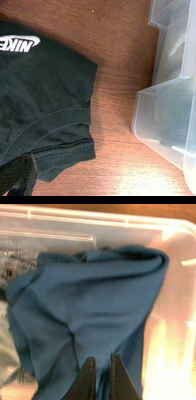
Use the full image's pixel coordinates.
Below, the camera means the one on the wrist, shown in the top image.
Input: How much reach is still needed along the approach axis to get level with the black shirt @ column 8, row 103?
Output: 7.9 centimeters.
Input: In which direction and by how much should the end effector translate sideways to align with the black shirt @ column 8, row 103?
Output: Left: 11.1 centimeters.
